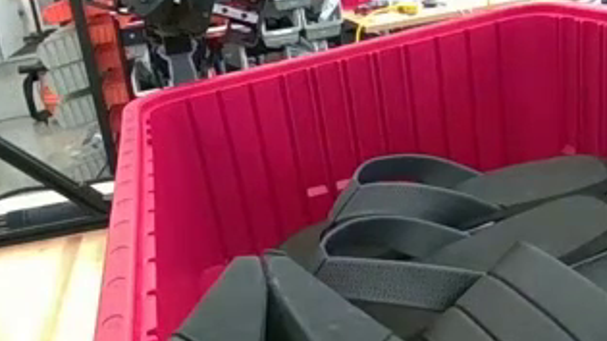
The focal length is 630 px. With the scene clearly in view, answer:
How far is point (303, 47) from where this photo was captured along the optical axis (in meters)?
2.387

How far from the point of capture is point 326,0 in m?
2.405

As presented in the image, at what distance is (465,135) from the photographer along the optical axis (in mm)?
690

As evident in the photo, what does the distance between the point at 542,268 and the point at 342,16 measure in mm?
2136

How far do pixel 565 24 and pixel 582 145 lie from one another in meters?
0.115

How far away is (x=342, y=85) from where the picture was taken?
2.097 feet

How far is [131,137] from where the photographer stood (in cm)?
48.0

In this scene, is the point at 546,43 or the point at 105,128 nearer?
the point at 546,43

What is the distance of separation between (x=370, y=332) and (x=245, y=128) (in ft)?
1.832

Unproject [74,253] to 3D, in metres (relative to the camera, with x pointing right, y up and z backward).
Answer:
(-0.287, -0.104, -0.744)

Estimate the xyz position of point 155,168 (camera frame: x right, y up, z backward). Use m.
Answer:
(-0.111, 0.001, -0.453)

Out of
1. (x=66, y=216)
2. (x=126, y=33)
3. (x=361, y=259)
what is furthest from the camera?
(x=126, y=33)

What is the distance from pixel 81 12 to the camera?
2.526 meters

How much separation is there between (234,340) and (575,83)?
61.8 cm

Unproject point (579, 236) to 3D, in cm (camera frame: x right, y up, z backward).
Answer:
(16.7, -4.1, -41.8)

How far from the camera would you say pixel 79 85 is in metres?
2.717

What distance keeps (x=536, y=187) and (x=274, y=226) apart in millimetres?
264

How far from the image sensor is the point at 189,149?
0.616 meters

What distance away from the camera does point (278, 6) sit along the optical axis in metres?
2.348

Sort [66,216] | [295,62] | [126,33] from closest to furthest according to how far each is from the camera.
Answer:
[295,62], [66,216], [126,33]

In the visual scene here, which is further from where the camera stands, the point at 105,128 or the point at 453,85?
the point at 105,128

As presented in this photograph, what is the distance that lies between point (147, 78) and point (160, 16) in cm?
188.5
